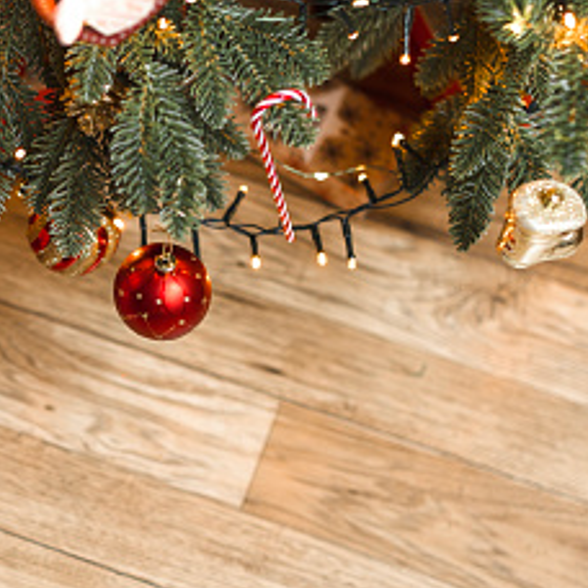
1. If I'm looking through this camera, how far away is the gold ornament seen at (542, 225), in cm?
approximately 108 cm
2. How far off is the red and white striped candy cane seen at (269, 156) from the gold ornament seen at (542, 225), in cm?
approximately 19 cm
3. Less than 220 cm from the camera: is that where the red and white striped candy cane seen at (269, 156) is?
yes
